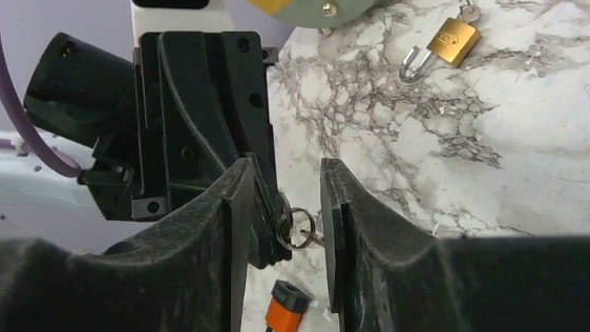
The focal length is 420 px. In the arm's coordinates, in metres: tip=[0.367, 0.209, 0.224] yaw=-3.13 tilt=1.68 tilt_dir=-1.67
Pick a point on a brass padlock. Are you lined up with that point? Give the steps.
Brass padlock: pixel (457, 37)
Going straight down, the gripper lands at: (555, 318)
Error right in the image ≈ 0.033 m (measured parallel to the ground, though from here the point appears left of the landing spot)
Error up in the image ≈ 0.249 m
Image right, in the arm's axes = (cos(yaw), sin(yaw)) = (cos(-3.13), sin(-3.13)) = (-1.000, -0.012)
Image up, in the arm's axes = (-sin(yaw), cos(yaw)) = (0.012, -1.000)
Move = error right · image right + error up · image up = 0.033 · (-1.000, -0.012) + 0.249 · (0.012, -1.000) = (-0.030, -0.249) m
Goal = tip + move = (0.367, 0.209) + (-0.030, -0.249) = (0.337, -0.040) m
Length of the move = √((-0.030)² + (-0.249)²) = 0.251 m
Lined up (within 0.02 m)? 0.251 ≥ 0.02, so no
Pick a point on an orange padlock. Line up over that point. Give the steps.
Orange padlock: pixel (289, 305)
Going straight down, the gripper lands at: (555, 318)
Error right in the image ≈ -0.225 m
Error up in the image ≈ 0.079 m
Image right, in the arm's axes = (cos(yaw), sin(yaw)) = (cos(-3.13), sin(-3.13)) = (-1.000, -0.012)
Image up, in the arm's axes = (-sin(yaw), cos(yaw)) = (0.012, -1.000)
Move = error right · image right + error up · image up = -0.225 · (-1.000, -0.012) + 0.079 · (0.012, -1.000) = (0.226, -0.076) m
Goal = tip + move = (0.367, 0.209) + (0.226, -0.076) = (0.593, 0.133) m
Length of the move = √(0.226² + (-0.076)²) = 0.238 m
Lined up already (within 0.02 m)? 0.238 ≥ 0.02, so no
